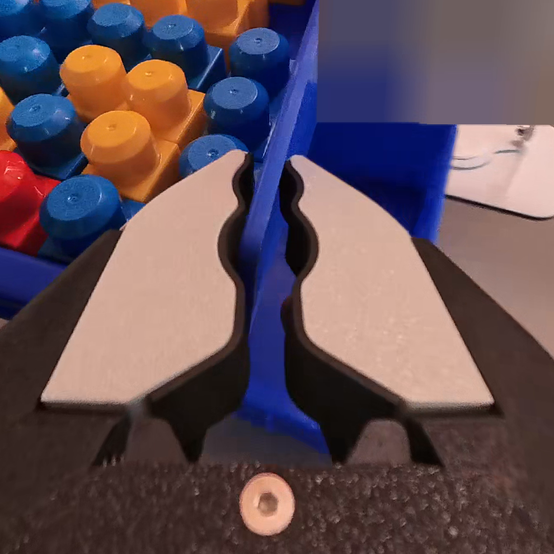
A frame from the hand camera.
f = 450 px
Say which is more distant from the camera: the surface at (267, 316) or the surface at (533, 167).
surface at (533, 167)
From this vantage point, how far off is the surface at (336, 397) in centimeters? Number only.
7
Please estimate how far the surface at (103, 214) lies from the surface at (336, 397). I need it in centimeters. Number only.
11
Which is more close to camera, the surface at (103, 214) or the surface at (270, 53)?
surface at (103, 214)
Would you say the surface at (101, 231) sits under 20 centimetres away from the camera? (yes/no)
Yes.
The surface at (267, 316) and the surface at (247, 134): distance in centimeters? Number only.
22
What's the camera's distance to the surface at (247, 134) in centimeters? Number only.
18
